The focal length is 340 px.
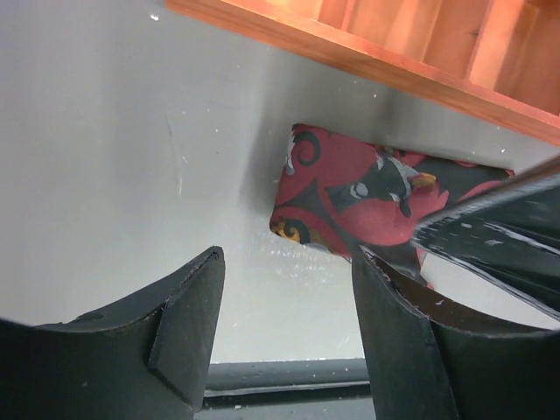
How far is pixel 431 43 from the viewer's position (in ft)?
0.77

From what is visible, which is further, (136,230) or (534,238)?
(136,230)

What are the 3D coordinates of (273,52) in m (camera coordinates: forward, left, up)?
(0.213, 0.007, 0.099)

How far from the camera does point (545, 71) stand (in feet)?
0.80

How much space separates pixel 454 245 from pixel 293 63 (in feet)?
0.48

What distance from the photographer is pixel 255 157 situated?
227 mm

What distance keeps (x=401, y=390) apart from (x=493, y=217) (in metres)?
0.09

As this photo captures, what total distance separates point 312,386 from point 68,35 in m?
0.30

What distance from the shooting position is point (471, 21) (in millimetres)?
203

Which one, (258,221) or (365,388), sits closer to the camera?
(258,221)

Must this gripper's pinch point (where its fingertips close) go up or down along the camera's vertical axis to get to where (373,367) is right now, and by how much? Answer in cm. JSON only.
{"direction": "down", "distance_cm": 3.3}

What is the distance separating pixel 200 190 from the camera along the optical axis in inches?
8.73

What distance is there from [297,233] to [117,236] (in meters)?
0.12

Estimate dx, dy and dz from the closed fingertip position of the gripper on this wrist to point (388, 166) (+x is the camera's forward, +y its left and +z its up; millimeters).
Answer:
(36, -55, 43)

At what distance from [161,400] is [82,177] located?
16.5 centimetres

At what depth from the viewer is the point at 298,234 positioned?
18.8 centimetres

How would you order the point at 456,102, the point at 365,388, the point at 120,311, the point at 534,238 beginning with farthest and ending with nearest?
1. the point at 365,388
2. the point at 456,102
3. the point at 534,238
4. the point at 120,311

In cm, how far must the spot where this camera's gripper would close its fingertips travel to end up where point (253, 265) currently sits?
10.1

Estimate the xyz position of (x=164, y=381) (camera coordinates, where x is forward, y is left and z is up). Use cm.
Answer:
(7.9, 2.8, -4.0)

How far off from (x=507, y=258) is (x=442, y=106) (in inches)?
5.94

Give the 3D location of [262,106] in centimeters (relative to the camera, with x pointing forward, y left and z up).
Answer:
(22.0, 1.4, 6.7)

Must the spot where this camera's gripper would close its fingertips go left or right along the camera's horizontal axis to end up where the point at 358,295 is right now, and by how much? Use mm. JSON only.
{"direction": "right", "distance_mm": 28}

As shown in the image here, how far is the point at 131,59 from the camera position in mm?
193

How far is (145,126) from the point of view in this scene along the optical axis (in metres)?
0.20

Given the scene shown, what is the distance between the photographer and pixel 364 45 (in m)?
0.18

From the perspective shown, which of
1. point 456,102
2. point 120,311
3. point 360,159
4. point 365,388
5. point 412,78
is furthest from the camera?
point 365,388

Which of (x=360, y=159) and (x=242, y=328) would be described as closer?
(x=360, y=159)
